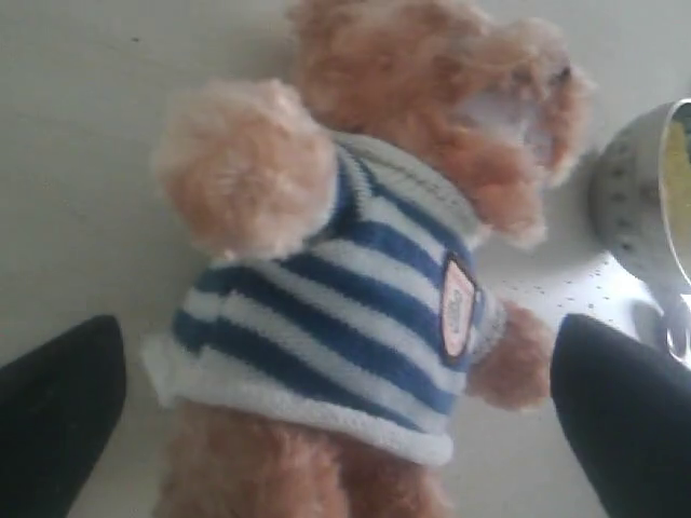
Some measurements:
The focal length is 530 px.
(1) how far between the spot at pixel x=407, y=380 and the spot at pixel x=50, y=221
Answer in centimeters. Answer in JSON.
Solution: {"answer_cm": 14.2}
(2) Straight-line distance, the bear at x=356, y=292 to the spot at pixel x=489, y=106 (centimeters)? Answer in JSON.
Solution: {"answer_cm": 8.8}
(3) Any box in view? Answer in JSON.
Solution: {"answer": false}
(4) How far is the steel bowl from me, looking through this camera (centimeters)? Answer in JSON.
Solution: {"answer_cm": 35.3}
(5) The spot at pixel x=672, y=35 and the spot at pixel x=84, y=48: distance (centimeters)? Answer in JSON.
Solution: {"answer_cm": 54.7}
